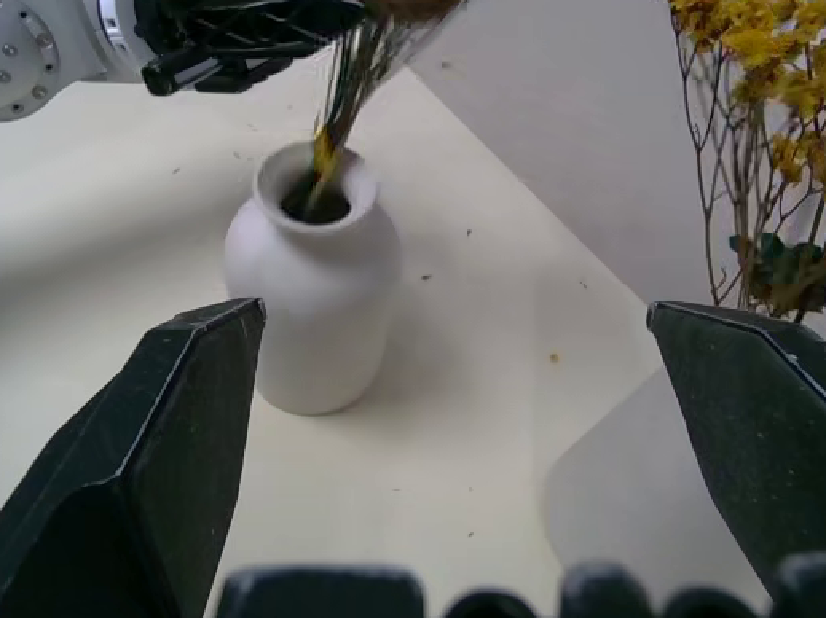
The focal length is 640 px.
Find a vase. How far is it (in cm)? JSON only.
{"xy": [326, 277], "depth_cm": 24.9}
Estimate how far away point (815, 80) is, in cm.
15.0
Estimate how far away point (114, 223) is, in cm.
38.6
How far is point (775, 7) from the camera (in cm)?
15.4
